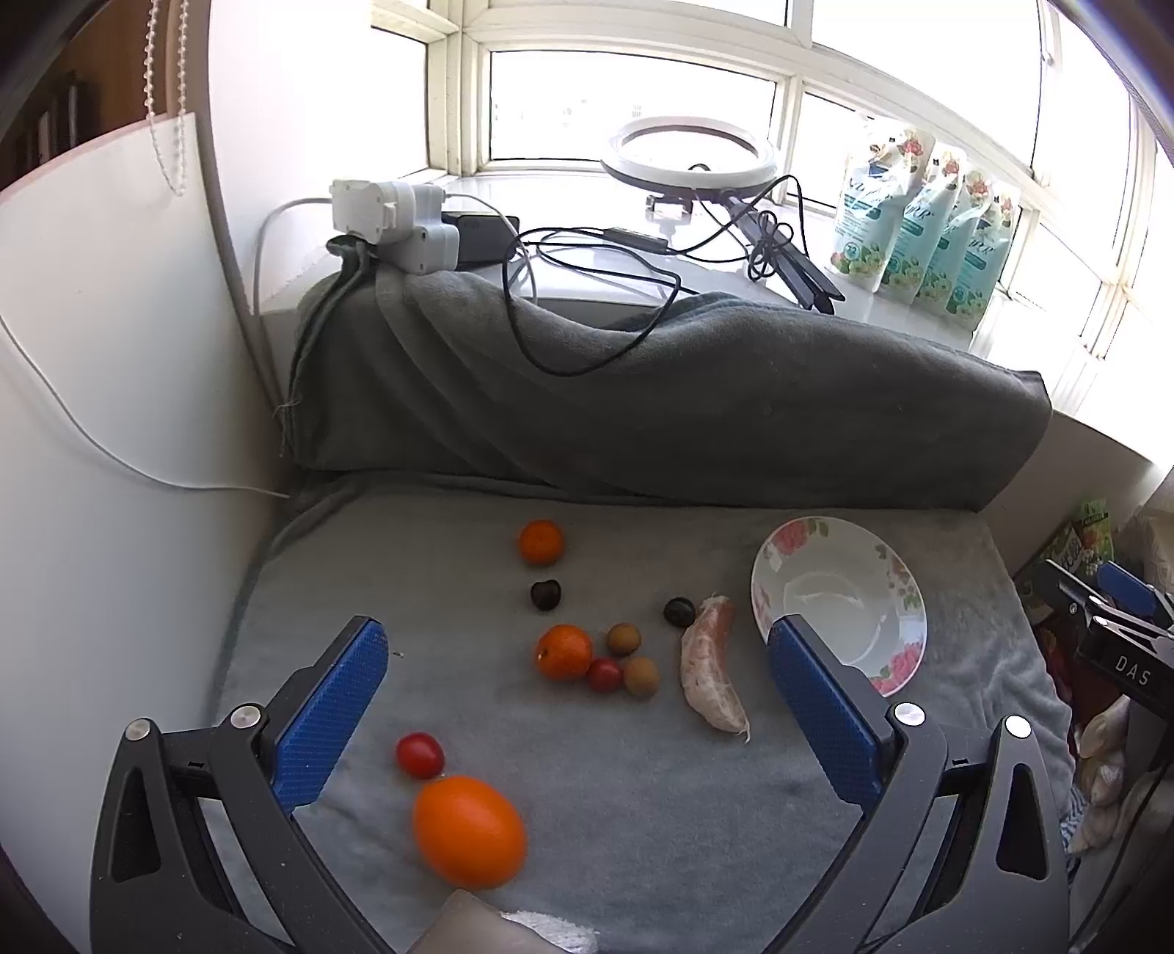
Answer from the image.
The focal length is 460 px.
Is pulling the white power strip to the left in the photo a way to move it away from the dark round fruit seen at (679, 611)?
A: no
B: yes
B
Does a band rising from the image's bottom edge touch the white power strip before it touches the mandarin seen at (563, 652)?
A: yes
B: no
B
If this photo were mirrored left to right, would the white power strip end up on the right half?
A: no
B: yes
B
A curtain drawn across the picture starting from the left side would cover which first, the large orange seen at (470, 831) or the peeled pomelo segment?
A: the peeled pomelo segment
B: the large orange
B
